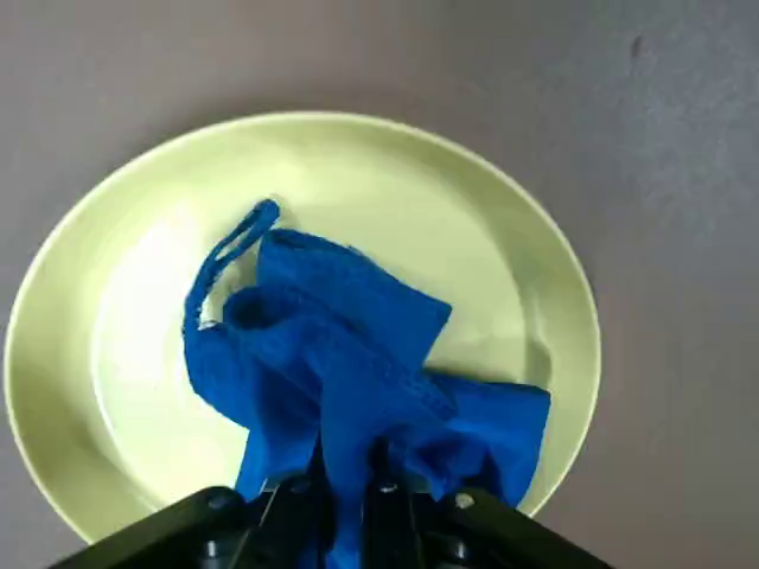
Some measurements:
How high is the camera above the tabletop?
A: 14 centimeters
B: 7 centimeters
A
